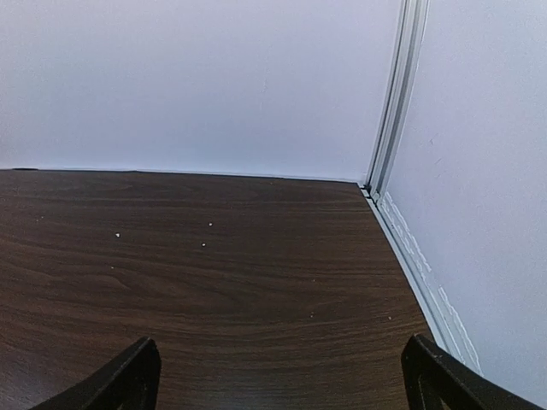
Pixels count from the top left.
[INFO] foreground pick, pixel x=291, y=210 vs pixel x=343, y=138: Pixel x=291, y=210.
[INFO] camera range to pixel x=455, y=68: 28.3 cm.
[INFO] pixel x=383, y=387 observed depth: 18.5 cm.
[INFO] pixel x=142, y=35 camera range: 35.2 cm.
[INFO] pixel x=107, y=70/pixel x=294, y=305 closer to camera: Pixel x=294, y=305.
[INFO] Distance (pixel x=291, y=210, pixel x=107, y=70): 36.3 cm.
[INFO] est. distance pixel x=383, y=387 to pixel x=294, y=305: 10.9 cm.
